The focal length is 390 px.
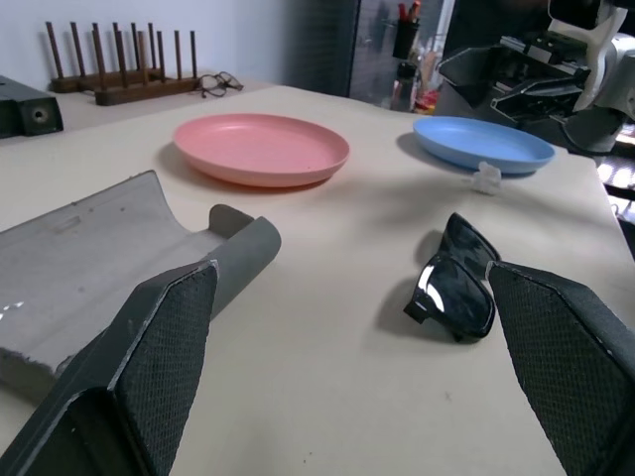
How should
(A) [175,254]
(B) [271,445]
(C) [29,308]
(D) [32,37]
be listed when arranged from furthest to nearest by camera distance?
(D) [32,37] → (A) [175,254] → (C) [29,308] → (B) [271,445]

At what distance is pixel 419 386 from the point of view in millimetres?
192

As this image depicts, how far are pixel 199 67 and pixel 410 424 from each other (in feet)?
2.89

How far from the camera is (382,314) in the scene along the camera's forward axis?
236 millimetres

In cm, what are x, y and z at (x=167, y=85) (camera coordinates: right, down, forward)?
(-26.0, -26.8, 65.8)

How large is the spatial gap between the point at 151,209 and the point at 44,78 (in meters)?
0.49

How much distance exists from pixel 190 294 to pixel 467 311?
0.616ft

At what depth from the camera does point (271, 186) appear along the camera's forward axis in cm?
38.0

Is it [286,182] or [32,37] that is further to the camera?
[32,37]

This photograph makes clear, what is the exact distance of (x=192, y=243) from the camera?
0.907 feet

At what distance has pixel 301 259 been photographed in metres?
0.28

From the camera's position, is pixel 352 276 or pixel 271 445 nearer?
pixel 271 445

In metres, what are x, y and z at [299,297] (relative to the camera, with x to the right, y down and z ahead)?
(-0.012, 0.034, 0.240)

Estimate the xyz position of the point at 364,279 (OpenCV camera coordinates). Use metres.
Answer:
(0.031, 0.025, 0.265)

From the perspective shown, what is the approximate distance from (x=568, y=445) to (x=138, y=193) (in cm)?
27.5

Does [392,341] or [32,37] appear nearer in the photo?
[392,341]

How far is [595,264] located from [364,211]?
19.8cm

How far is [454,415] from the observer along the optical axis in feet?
0.59

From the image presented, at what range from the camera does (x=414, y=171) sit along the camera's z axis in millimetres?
465

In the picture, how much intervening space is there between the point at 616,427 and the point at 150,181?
0.939 feet

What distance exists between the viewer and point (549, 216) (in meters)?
0.40

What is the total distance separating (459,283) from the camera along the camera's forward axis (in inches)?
9.55

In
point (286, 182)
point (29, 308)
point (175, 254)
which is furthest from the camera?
point (286, 182)
